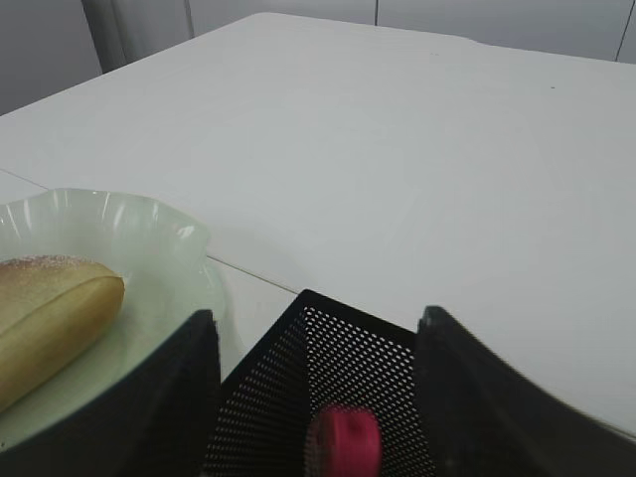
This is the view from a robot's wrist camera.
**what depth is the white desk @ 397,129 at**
~53.8 centimeters

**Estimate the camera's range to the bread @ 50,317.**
~25.9 centimeters

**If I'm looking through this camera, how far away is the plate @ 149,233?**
~33.3 centimeters

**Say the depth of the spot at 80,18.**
~118.3 centimeters

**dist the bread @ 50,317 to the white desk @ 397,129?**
~39.0 centimeters

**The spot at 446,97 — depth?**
~59.9 centimeters

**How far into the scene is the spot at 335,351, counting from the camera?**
~19.3 centimeters

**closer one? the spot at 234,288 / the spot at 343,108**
the spot at 234,288

